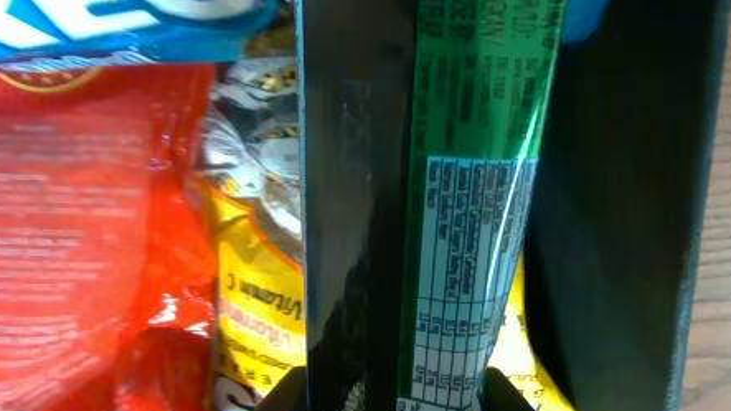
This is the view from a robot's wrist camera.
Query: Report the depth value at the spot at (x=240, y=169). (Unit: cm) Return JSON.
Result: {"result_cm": 13}
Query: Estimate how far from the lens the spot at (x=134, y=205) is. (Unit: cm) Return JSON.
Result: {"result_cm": 11}
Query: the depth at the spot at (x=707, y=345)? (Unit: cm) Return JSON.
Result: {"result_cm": 19}
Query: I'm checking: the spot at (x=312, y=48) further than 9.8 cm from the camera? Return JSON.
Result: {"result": false}
